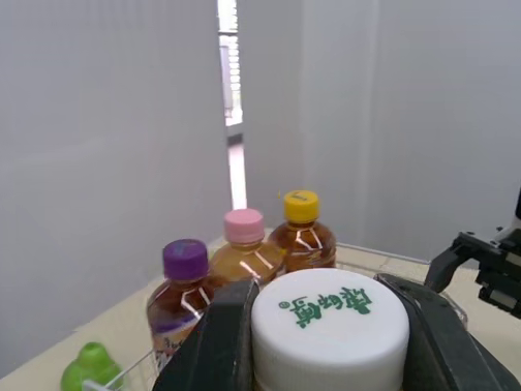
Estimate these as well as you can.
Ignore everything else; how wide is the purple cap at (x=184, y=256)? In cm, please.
About 2.9 centimetres.
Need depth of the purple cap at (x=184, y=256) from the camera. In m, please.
About 0.267 metres.
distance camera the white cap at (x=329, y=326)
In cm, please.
About 7.6 centimetres.
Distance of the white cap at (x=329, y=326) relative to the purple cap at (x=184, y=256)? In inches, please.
About 8.1 inches.
